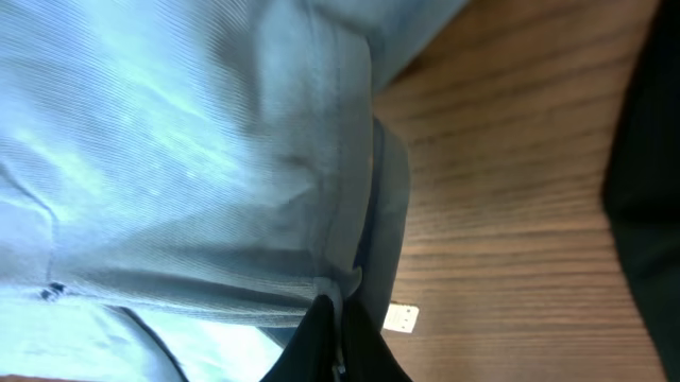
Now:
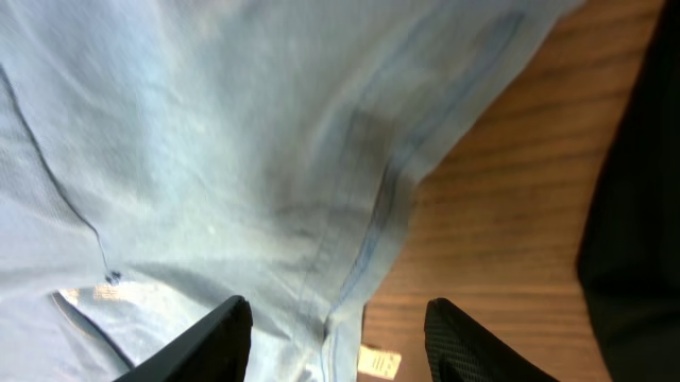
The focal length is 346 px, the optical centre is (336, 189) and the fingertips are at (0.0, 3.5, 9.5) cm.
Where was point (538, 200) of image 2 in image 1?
[556, 124]
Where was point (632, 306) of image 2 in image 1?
[666, 234]
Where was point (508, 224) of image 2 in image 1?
[523, 155]
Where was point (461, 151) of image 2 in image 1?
[466, 76]
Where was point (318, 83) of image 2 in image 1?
out of view
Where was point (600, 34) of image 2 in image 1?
out of view
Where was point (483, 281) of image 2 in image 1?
[501, 221]
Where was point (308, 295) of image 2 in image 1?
[318, 244]
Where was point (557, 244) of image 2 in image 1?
[579, 173]
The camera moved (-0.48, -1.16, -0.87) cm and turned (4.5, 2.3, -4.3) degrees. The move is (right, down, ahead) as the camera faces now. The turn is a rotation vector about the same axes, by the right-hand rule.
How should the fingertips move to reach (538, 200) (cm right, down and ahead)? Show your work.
Same point in image 1: (556, 124)
Lens distortion: small
With the camera's turn undone = (556, 124) rotated by (-4.5, -2.3, 4.3) degrees = (538, 169)
Parallax in y = 169 - 200 = -31 px
Pixels from centre = 169 - 189 = -20 px
Depth = (focal length * move down - pixels from centre * move ahead) / parallax = (346 * (-1.16) - (-20) * (-0.87)) / (-31) = (-401.36 - 17.4) / (-31) = -418.76 / (-31) = 13.5 cm
Right of the camera = (x - centre x) * depth / focal length = (538 - 336) * 13.5 / 346 = 7.9 cm
Down from the camera = (y - centre y) * depth / focal length = (200 - 189) * 13.5 / 346 = 0.4 cm
Offset = (right, down, depth) - fingertips = (7.9, 0.4, 13.5) - (0.0, 3.5, 9.5) = (7.9, -3.1, 4.0) cm
Is that point where the fingertips would close? no
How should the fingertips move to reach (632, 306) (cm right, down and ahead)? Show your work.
Same point in image 1: (666, 234)
Lens distortion: small
With the camera's turn undone = (666, 234) rotated by (-4.5, -2.3, 4.3) degrees = (640, 284)
Parallax in y = 284 - 306 = -22 px
Pixels from centre = 284 - 189 = 95 px
Depth = (focal length * move down - pixels from centre * move ahead) / parallax = (346 * (-1.16) - 95 * (-0.87)) / (-22) = (-401.36 - (-82.65)) / (-22) = -318.71 / (-22) = 14.5 cm
Right of the camera ~ 12.6 cm
Down from the camera ~ 5.0 cm
Offset = (right, down, depth) - fingertips = (12.6, 5.0, 14.5) - (0.0, 3.5, 9.5) = (12.6, 1.5, 5.0) cm
Is that point where the fingertips would close? no
